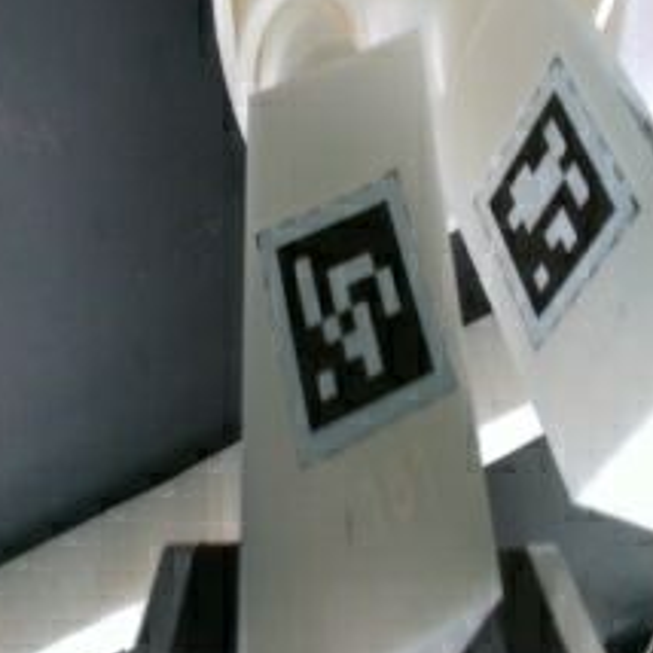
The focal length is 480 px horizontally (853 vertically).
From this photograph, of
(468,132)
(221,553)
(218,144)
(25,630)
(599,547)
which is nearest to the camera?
(221,553)

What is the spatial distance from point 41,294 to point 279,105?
11.9cm

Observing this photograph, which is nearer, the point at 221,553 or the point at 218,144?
the point at 221,553

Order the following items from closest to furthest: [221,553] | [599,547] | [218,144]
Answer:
[221,553] < [218,144] < [599,547]

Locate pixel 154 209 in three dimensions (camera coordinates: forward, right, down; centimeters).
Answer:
(16.0, -5.7, -2.2)

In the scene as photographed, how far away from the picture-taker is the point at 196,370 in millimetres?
196

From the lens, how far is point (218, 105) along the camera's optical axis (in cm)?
14.9

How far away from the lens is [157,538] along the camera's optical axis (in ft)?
0.70

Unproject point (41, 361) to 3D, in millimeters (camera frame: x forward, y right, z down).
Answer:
(177, -104, 7)

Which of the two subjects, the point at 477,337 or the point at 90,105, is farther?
the point at 477,337

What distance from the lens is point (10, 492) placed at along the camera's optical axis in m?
0.20

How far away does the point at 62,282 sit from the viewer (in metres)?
0.16

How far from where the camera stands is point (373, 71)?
0.09 meters

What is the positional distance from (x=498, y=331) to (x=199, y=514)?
0.463 feet

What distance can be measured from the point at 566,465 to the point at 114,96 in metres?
0.13

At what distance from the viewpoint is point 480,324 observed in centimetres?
21.9

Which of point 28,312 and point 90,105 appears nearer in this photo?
point 90,105

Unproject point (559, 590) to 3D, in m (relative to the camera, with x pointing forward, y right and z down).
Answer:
(0.080, 0.039, 0.025)

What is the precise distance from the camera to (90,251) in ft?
0.53

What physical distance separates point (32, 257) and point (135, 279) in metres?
0.03

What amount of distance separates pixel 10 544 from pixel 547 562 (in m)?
0.23

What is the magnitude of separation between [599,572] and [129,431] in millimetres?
371

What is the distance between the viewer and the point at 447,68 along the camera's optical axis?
13.7 centimetres
